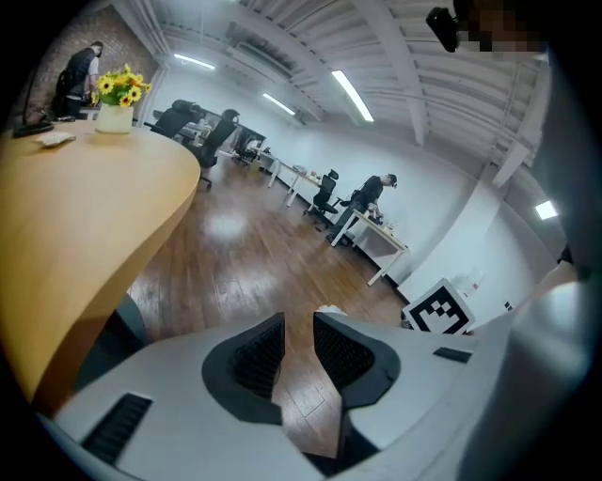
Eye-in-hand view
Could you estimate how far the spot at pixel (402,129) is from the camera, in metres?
Roughly 2.246 metres.
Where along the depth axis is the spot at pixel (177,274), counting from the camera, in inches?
Roughly 27.3 inches.
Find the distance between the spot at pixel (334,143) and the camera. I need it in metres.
Roughly 3.518 metres.
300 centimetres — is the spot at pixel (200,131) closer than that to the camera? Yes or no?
Yes.
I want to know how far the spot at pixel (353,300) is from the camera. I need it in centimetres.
Roughly 141.8 centimetres.
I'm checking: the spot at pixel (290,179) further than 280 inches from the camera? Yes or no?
No.
